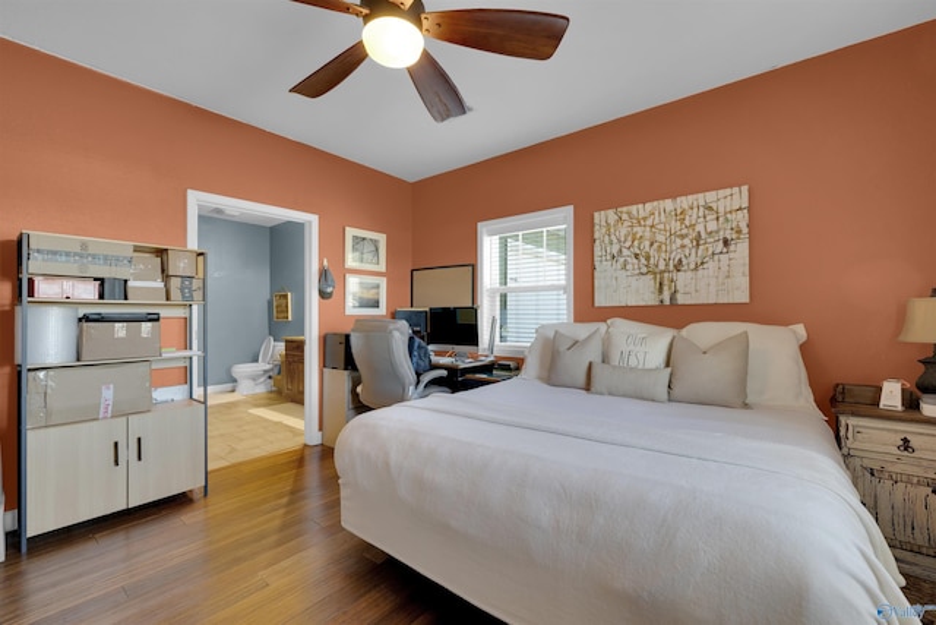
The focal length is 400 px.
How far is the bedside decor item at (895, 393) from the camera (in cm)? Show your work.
Endpoints: (896, 378), (890, 410)
Physical size: about 16.4 cm
Apparent size = sqrt((896 - 890)^2 + (410 - 378)^2) = 33 px
Depth = focal length * physical size / apparent size = 400 * 16.4 / 33 = 198.8 cm
